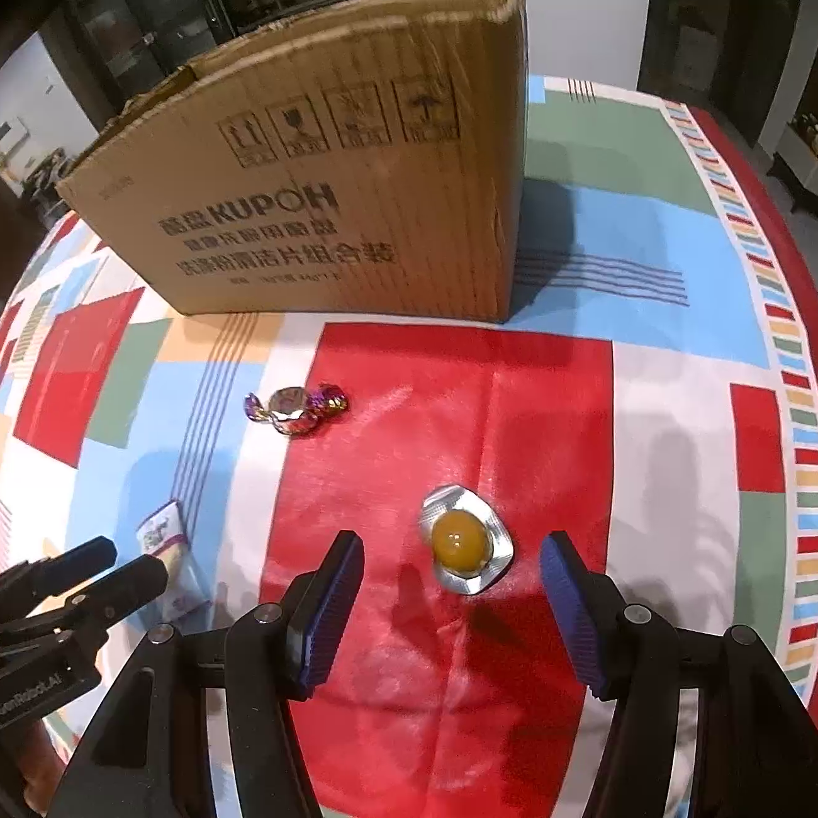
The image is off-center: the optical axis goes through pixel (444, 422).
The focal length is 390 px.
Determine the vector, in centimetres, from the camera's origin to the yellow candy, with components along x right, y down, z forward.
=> (0.4, 4.7, 14.8)
